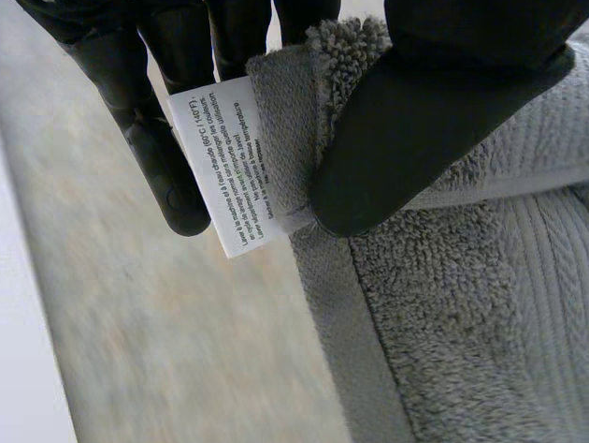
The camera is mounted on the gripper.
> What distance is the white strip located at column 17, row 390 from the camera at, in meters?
roughly 0.419m
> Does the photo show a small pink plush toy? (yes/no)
no
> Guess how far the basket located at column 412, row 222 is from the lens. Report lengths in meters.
not visible
